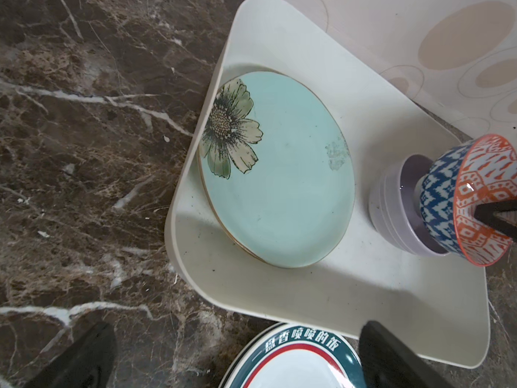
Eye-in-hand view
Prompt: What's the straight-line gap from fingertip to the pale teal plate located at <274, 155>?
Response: 20.7 cm

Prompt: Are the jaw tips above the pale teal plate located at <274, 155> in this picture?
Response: no

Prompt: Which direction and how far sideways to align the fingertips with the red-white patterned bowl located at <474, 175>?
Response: 26.4 cm to the right

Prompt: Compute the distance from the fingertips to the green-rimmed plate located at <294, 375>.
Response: 18.8 cm

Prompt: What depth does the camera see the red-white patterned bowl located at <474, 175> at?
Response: 27.2 cm

